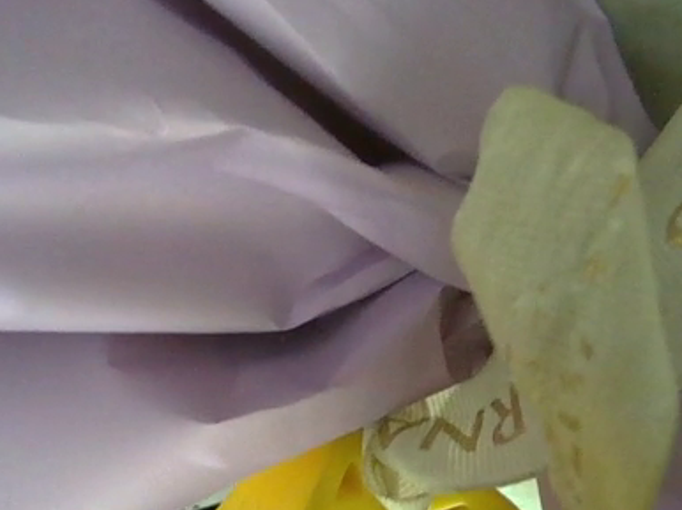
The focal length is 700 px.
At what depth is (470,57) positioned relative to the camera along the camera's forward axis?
0.087 m

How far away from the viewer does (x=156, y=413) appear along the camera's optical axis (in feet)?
0.364

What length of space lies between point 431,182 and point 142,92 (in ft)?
0.119

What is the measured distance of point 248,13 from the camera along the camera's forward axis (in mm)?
82

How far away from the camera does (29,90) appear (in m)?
0.084

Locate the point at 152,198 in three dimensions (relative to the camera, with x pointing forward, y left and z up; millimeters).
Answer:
(95, 25, 8)

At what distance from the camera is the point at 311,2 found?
8.1 centimetres

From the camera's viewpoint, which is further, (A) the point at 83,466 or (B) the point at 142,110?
(A) the point at 83,466

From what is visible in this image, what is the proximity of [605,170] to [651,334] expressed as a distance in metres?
0.016

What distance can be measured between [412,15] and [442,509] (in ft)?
0.260

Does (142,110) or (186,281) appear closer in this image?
(142,110)

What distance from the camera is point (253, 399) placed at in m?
0.108

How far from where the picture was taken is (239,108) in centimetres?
8.4

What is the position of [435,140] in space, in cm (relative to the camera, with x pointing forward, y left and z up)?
(8.6, -1.2, 1.4)

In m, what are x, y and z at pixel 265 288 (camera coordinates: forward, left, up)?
(0.108, 0.012, -0.005)

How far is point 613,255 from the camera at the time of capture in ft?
0.216

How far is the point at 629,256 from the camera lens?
0.065 m

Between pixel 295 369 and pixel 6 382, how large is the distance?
0.176 ft

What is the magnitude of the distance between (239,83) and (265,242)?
2.7 centimetres
